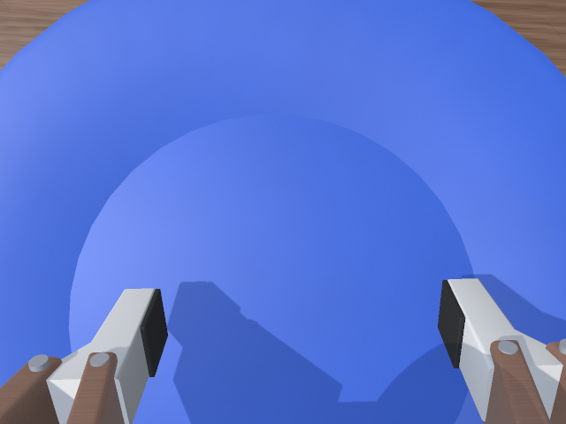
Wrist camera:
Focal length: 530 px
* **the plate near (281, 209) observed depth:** 0.18 m
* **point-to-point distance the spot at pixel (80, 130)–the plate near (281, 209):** 0.08 m
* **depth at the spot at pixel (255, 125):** 0.19 m
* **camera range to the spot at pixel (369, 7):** 0.17 m
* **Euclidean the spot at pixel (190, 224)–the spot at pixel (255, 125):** 0.04 m
